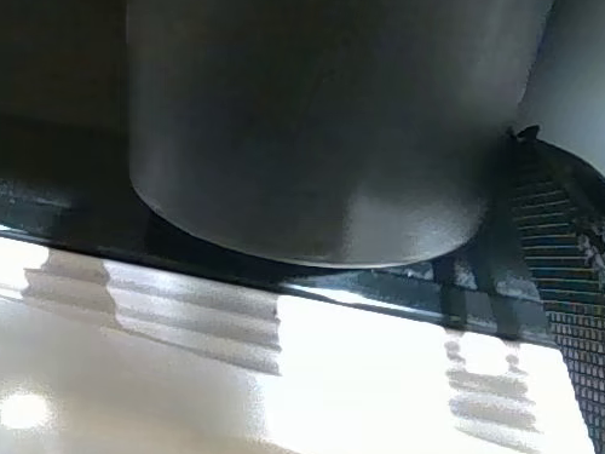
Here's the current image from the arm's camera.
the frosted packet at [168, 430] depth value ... 14.1 centimetres.
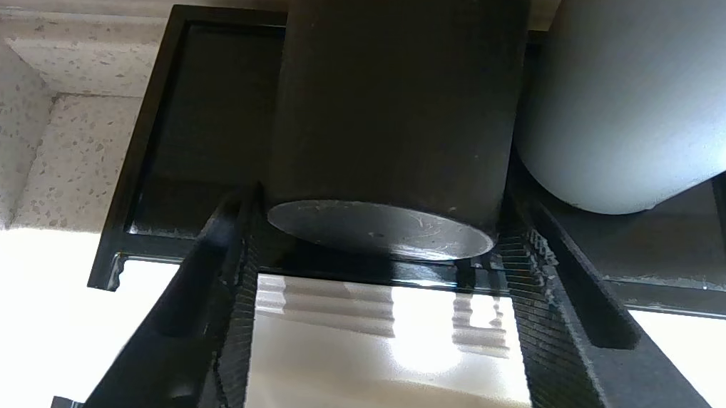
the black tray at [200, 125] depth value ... 16.4 centimetres.
